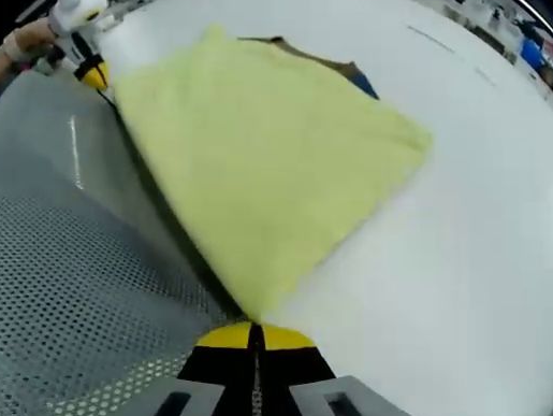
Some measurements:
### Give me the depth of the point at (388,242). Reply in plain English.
The depth at the point at (388,242) is 13.3 cm.

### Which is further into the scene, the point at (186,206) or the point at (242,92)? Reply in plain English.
For the point at (186,206) versus the point at (242,92), the deeper object is the point at (242,92).

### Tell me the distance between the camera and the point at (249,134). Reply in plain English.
The point at (249,134) has a depth from the camera of 17.6 cm.

